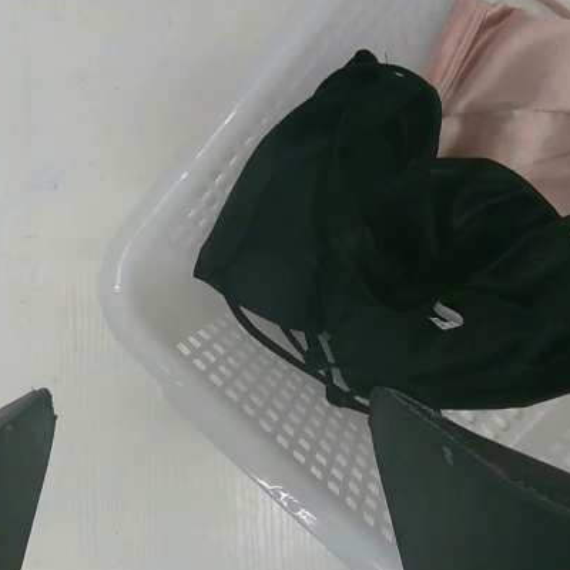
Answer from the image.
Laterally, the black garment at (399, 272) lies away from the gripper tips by 8.8 centimetres to the right.
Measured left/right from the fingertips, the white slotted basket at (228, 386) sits 0.7 centimetres to the right.
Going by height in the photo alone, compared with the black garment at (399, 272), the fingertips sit lower.
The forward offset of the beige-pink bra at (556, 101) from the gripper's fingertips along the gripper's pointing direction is 16.6 centimetres.
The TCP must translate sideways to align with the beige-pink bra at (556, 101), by 16.0 centimetres to the right.
